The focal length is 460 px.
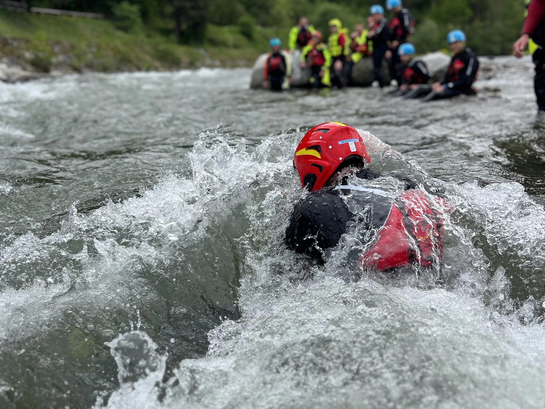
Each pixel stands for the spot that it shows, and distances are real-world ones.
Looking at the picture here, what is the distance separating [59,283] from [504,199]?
328 centimetres

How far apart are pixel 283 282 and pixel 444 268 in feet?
3.48

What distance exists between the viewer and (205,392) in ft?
7.07

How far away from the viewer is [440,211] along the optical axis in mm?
3145

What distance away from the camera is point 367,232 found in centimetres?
274

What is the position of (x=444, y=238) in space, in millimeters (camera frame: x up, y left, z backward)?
(-228, -1169, -3121)

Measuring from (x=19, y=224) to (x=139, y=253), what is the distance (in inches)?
46.1

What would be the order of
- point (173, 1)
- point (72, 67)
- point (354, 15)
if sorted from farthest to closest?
point (354, 15), point (173, 1), point (72, 67)

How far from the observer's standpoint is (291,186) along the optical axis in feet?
12.7

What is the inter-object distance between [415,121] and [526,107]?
2.44 m

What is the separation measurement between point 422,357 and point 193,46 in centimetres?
4356

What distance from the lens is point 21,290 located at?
2863mm

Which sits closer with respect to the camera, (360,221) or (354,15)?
(360,221)

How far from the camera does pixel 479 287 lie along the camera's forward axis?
117 inches

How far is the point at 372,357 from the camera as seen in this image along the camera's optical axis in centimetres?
215

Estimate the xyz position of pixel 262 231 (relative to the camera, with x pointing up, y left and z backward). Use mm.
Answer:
(-214, 74, -3600)

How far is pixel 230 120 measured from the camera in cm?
792

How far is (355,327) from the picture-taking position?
238cm

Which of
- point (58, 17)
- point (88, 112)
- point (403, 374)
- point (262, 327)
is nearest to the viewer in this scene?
point (403, 374)

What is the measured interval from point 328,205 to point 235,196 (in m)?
1.15

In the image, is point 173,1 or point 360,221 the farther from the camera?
point 173,1

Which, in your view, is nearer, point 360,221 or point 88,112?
point 360,221

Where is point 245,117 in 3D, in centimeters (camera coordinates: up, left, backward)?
(159, 48, -838)
